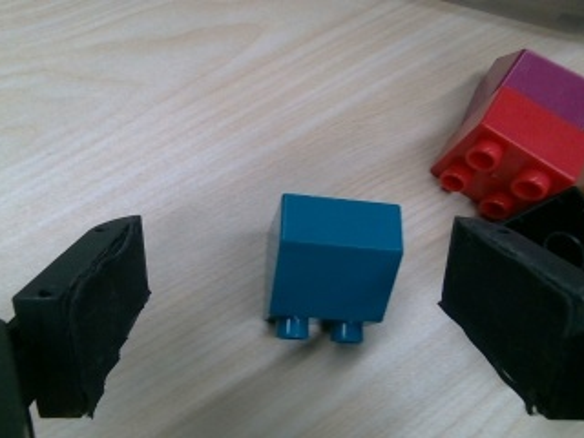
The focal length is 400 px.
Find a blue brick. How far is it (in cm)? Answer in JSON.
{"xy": [336, 236], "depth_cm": 10.1}
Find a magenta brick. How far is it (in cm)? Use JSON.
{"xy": [564, 92], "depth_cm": 12.8}
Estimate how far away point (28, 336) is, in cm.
6.3
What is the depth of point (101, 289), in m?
0.07
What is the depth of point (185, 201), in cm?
13.3
